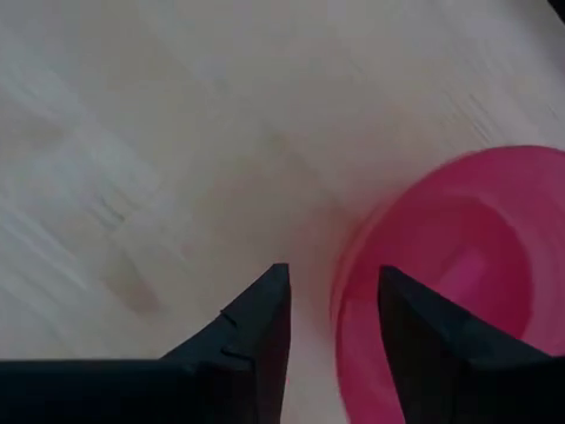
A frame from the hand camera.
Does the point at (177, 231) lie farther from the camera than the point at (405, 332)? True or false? true
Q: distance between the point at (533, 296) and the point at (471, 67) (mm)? roughly 103 millimetres
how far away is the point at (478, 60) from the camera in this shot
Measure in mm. roughly 163 millimetres
